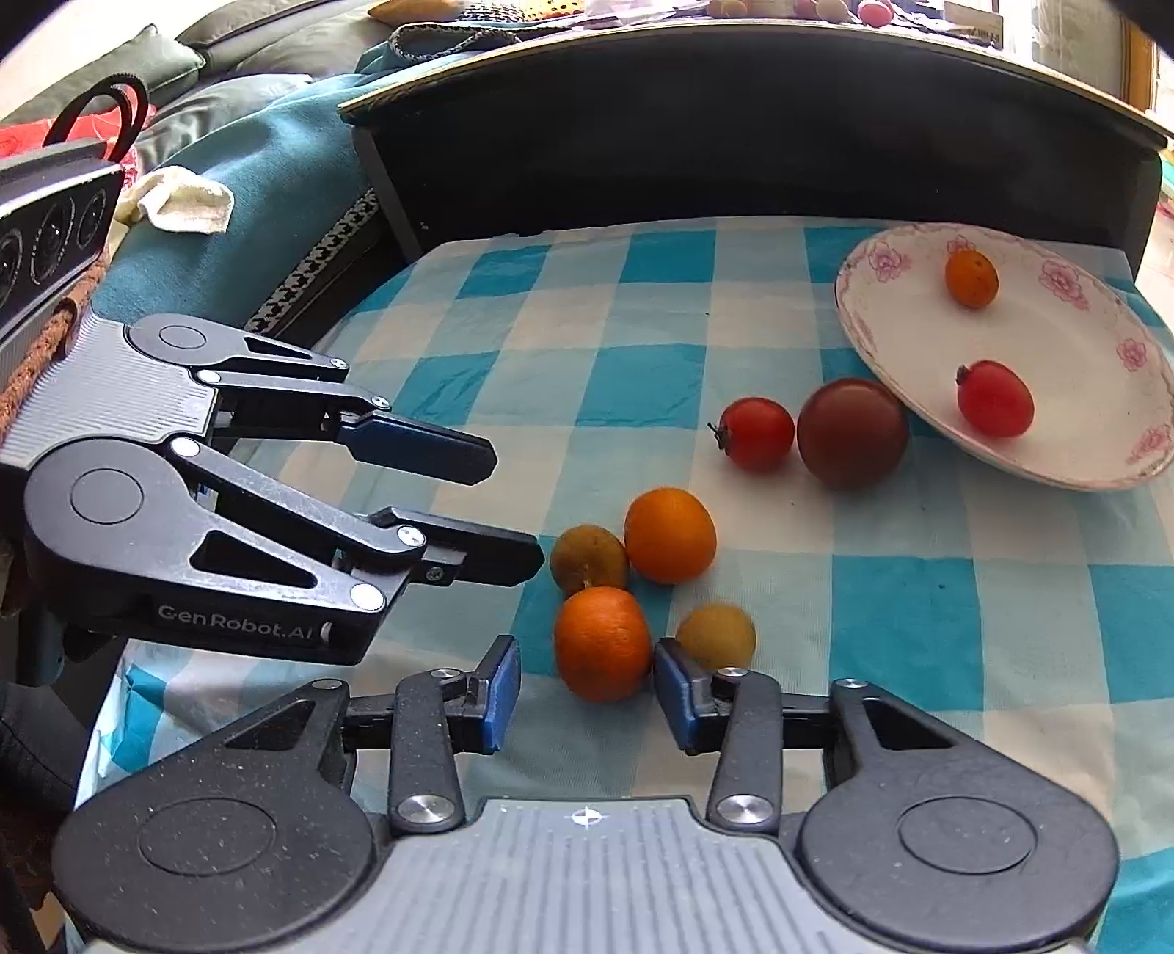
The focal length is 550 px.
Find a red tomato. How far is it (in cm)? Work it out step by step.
Location: (756, 434)
Edges: (728, 406), (785, 463)
Size in pixels = sqrt((785 - 728)**2 + (463 - 406)**2) = 81 px
Real size ~ 3.1 cm
Depth = focal length * real size / size in pixels = 550 * 3.1 / 81 = 21.0 cm
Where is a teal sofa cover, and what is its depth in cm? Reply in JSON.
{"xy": [243, 219], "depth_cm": 31.8}
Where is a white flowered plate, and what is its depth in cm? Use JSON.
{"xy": [880, 323], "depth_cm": 21.5}
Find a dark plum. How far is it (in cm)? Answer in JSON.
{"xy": [852, 432], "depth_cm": 17.0}
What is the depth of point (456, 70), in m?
0.294
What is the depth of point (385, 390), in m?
0.294
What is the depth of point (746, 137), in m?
0.272
